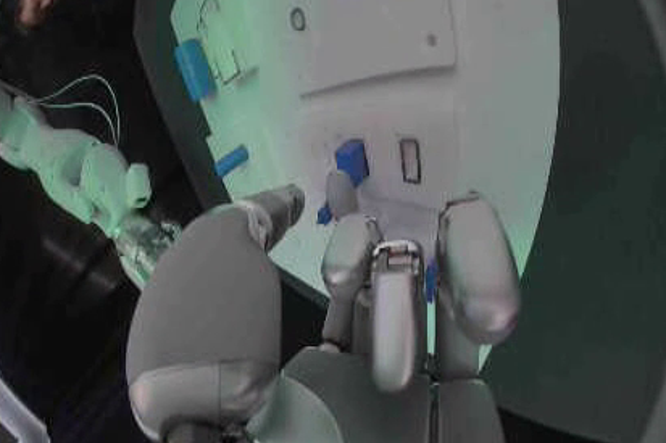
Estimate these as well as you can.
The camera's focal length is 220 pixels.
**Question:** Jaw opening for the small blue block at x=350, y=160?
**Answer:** about 2.7cm

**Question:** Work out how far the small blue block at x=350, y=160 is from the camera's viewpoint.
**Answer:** about 13.2cm

